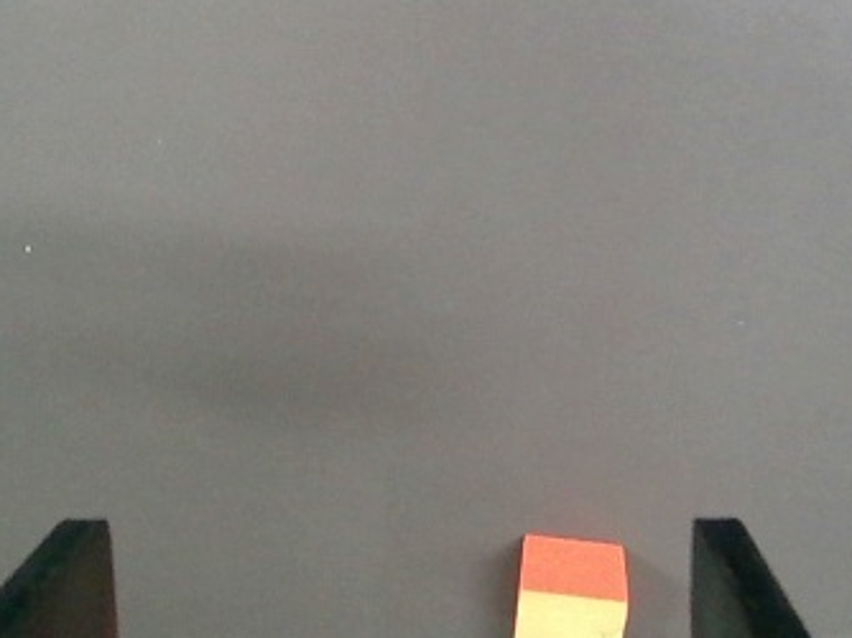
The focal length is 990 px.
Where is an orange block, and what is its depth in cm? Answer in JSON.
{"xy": [575, 583], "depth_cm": 56.0}
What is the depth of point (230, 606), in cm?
63.6
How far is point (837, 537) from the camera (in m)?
0.58
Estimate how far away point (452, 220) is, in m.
0.57
